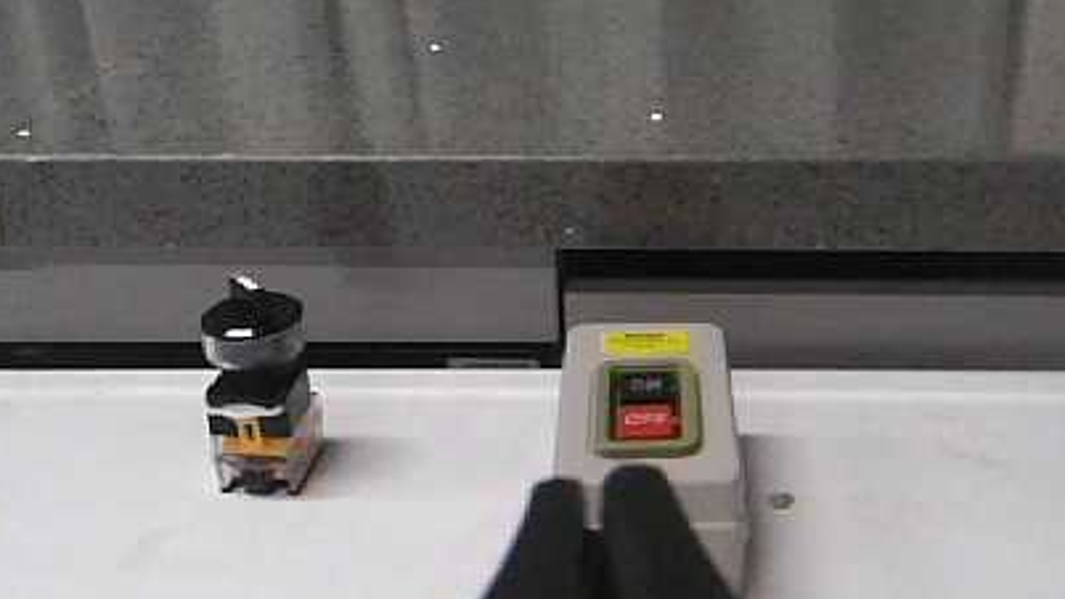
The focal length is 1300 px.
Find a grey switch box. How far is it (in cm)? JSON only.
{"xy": [647, 390], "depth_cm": 42.3}
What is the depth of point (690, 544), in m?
0.099
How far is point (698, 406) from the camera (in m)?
0.414
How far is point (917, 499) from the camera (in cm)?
45.1
